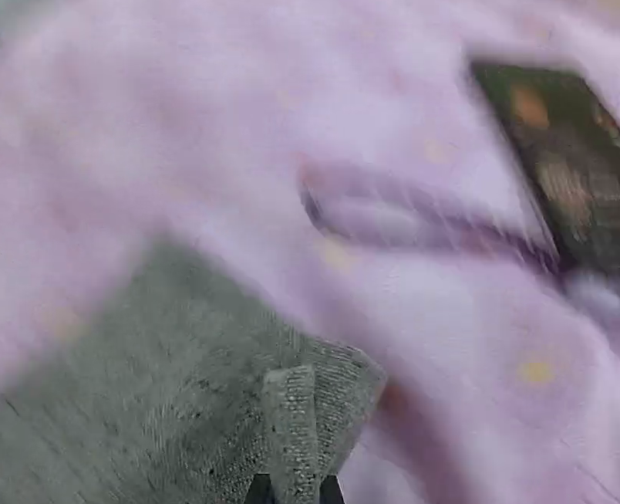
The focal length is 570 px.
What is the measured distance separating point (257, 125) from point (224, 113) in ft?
0.074

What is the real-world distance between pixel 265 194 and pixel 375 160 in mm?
57

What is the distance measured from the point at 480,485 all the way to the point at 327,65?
0.259 m

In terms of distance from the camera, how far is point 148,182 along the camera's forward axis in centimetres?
27.5

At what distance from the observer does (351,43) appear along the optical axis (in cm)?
35.9

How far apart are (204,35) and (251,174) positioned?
15.5 centimetres

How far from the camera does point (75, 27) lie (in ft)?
1.306

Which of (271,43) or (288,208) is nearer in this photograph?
(288,208)

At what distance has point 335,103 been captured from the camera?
0.315 m

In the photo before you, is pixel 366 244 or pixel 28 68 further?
pixel 28 68

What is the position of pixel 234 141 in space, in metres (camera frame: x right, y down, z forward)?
(-0.038, -0.058, 0.294)

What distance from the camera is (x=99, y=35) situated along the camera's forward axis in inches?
15.20

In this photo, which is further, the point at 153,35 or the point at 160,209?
the point at 153,35

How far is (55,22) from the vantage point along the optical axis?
0.406 m

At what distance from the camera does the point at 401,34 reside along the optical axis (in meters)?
0.370

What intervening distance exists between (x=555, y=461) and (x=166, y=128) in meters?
0.249

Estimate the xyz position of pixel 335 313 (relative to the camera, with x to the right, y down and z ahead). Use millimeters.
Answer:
(9, 23, 217)

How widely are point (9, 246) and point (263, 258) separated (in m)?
0.123

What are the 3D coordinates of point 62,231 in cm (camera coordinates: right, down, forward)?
(-11.6, -1.3, 25.4)

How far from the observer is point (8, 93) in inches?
13.51

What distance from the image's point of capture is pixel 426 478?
178 mm
